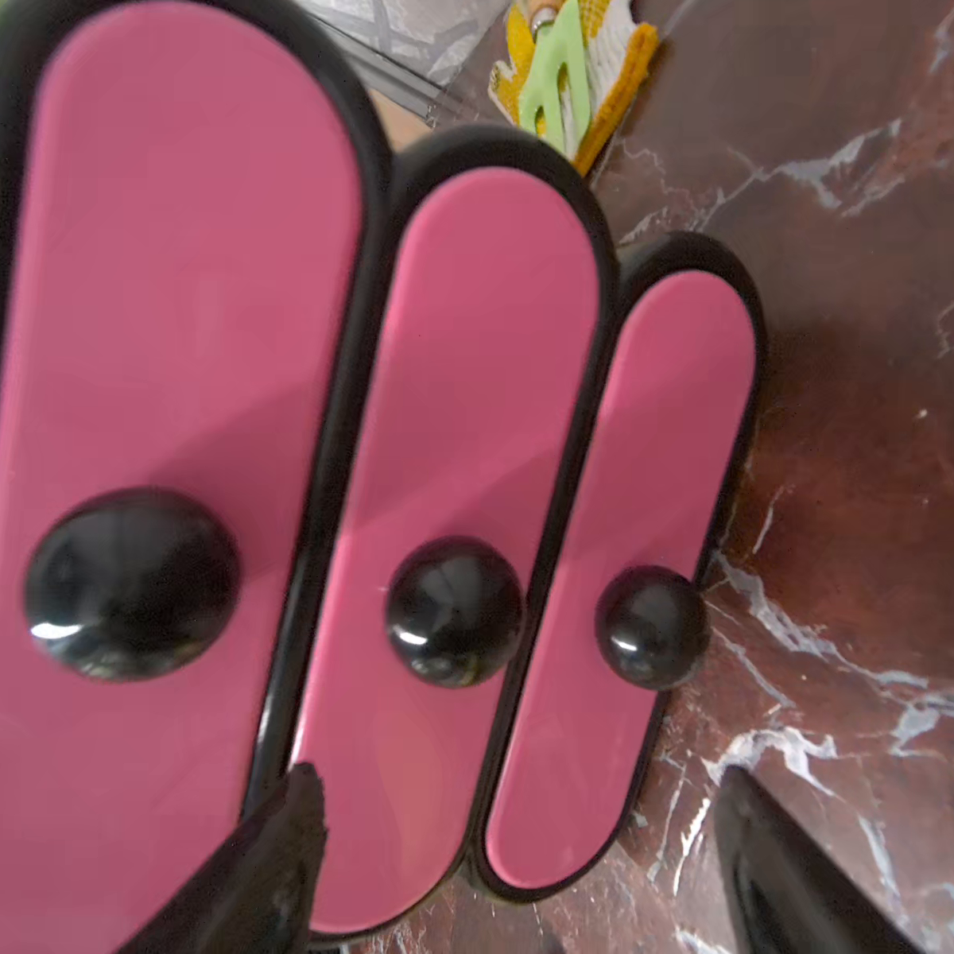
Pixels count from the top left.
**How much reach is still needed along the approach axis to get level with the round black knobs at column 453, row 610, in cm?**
Around 2.7 centimeters forward.

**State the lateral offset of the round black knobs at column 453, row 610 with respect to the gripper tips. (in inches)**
Looks like 0.5 inches left.

